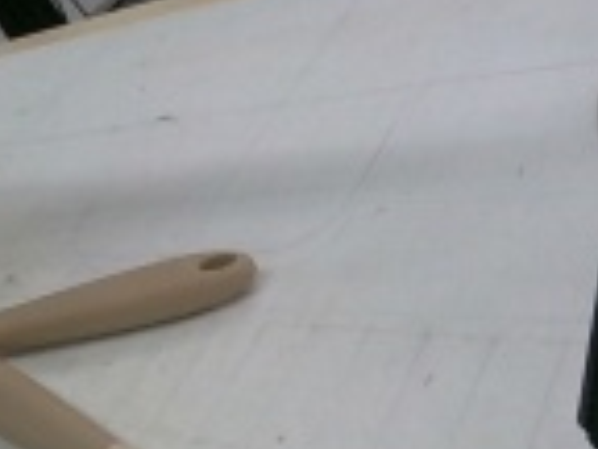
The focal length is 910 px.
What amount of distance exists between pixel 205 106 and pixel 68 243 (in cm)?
10.2

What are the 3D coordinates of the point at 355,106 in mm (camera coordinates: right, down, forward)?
(22, -49, 388)

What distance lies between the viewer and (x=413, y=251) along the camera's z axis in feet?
0.978

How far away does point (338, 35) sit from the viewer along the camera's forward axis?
450 mm

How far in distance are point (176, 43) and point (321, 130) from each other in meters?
0.189

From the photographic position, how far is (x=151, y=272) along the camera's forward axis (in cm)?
32.0

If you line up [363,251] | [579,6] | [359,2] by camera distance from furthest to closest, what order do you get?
[359,2], [579,6], [363,251]

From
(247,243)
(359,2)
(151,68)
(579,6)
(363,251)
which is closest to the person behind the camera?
(363,251)

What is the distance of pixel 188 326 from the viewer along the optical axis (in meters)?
0.317

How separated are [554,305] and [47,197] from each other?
280 mm

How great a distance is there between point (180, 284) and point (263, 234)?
0.045m

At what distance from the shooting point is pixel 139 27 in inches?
23.38

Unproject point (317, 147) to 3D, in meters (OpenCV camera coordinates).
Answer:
(0.006, -0.031, 0.375)

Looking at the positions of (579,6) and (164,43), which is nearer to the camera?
(579,6)

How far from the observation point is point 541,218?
0.286 metres

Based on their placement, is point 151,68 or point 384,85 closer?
point 384,85

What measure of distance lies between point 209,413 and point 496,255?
0.099m

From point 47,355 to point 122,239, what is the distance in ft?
0.218

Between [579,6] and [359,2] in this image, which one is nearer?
[579,6]

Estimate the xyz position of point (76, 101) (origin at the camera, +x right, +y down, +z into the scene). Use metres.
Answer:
(-0.137, -0.075, 0.544)

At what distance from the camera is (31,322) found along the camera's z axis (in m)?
0.333

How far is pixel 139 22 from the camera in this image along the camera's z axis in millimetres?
604

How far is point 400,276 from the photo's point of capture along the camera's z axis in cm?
29.2
